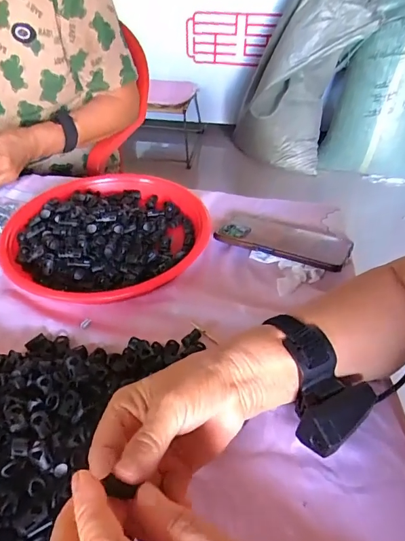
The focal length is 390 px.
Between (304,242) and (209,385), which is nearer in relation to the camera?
(209,385)

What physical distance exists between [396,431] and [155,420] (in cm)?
21.4

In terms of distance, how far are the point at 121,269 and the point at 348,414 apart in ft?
0.920

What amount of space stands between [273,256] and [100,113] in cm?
45.5

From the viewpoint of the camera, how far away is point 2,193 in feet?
1.976

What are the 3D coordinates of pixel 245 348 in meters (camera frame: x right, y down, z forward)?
(0.034, 0.060, 0.305)

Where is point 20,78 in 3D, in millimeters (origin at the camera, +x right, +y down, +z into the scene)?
(-312, -328, 662)

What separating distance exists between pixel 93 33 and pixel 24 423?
2.031 feet

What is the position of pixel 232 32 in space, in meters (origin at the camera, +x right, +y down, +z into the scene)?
(0.132, -1.051, 1.709)

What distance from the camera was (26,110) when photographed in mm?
703

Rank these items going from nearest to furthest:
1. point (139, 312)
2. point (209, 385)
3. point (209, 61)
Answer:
point (209, 385), point (139, 312), point (209, 61)

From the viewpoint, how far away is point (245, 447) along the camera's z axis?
31.9cm

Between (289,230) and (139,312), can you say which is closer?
(139,312)

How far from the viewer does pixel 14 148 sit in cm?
60.5

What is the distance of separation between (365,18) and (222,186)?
1070mm

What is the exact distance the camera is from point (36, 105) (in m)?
0.695

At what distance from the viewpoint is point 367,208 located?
1.845 m

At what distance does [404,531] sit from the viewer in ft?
0.926

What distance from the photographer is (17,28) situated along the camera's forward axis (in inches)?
24.62

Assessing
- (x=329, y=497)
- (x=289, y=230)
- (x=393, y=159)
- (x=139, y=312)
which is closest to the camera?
(x=329, y=497)

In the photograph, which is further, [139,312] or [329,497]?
[139,312]

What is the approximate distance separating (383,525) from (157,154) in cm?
201.4

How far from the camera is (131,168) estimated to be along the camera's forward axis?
205.4 centimetres
